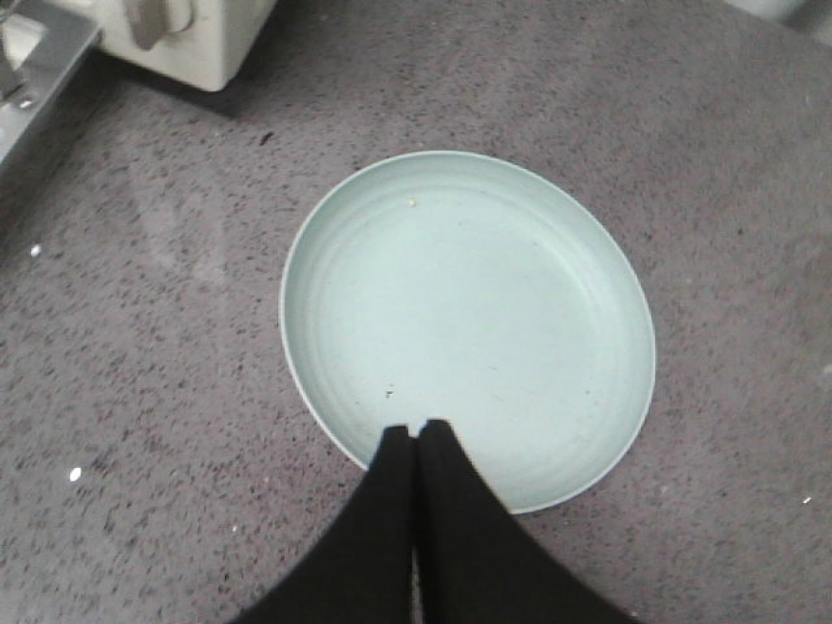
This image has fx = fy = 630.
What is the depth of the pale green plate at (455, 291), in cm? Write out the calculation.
Actual span ≈ 20.4 cm
Edges: (285, 269), (653, 380)
Span in the image = √((653 − 285)² + (380 − 269)²) = 384 px
Distance = focal length × actual span ÷ span in the image = 630 × 20.4 ÷ 384 = 33.5 cm
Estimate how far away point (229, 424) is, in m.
0.303
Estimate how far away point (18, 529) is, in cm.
26.3
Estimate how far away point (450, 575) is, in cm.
6.9
